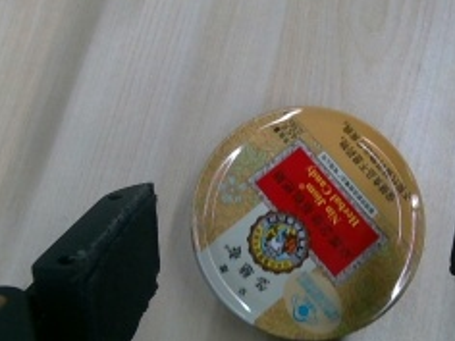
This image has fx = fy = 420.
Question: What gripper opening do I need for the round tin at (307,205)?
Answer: Approximately 0.068 m.

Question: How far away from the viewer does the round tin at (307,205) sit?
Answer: About 0.125 m.

